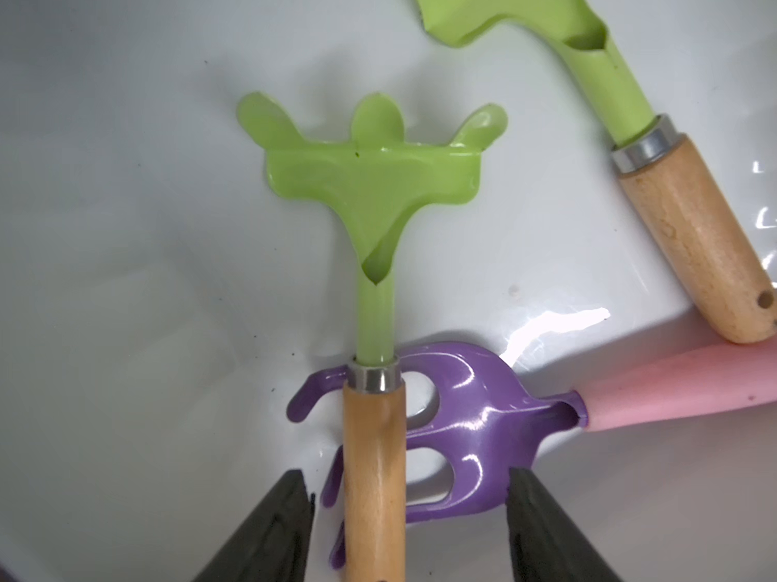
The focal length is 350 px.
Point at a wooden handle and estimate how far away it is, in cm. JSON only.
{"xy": [375, 465], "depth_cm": 11.6}
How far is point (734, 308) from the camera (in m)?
0.128
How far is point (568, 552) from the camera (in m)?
0.065
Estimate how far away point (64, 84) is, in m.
0.106
